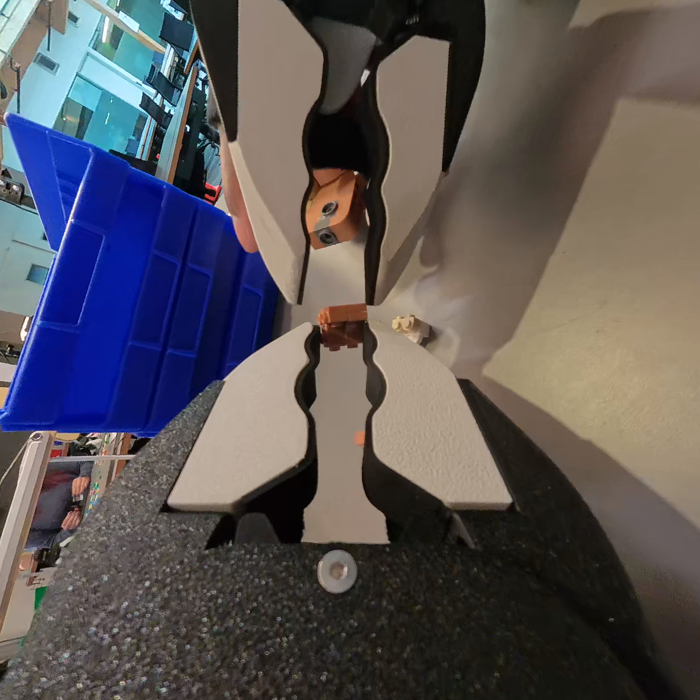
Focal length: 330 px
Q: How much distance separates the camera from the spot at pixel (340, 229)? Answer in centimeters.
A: 21.3 cm or so.
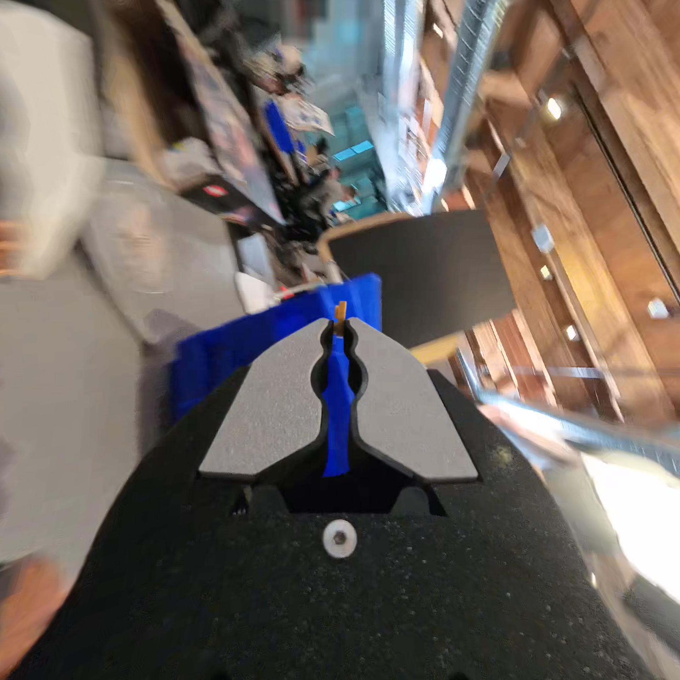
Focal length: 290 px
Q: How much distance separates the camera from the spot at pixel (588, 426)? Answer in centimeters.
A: 290.2 cm or so.
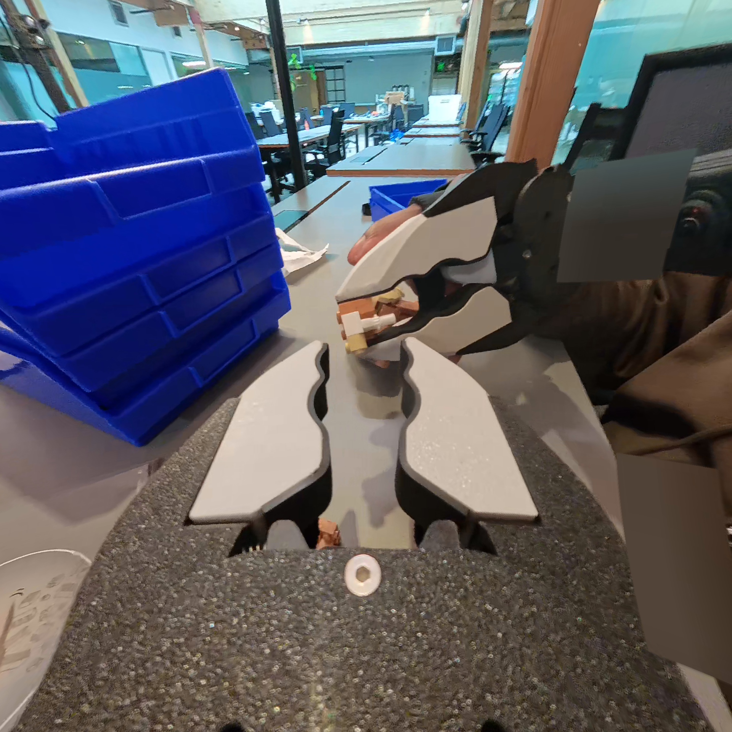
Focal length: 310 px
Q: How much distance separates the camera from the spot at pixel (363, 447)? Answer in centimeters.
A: 24.0 cm or so.
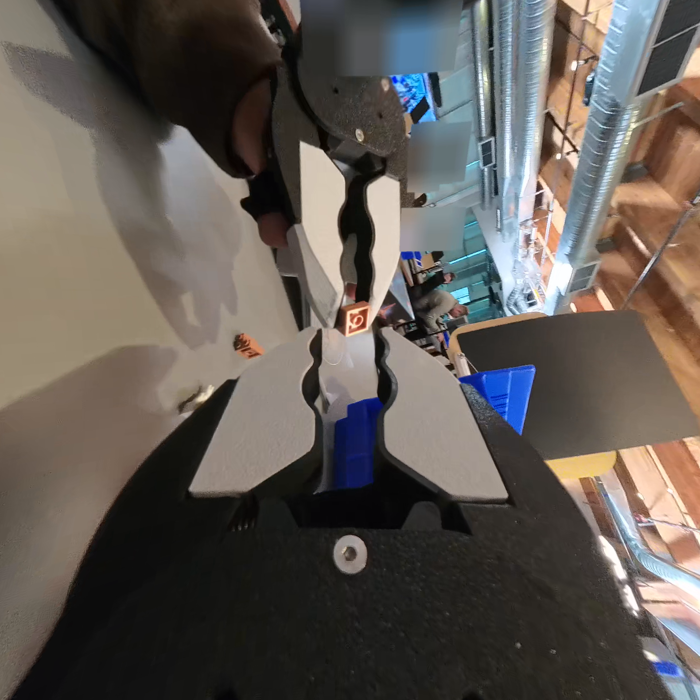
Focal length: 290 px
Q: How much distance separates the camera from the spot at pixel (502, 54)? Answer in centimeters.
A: 420.0 cm or so.
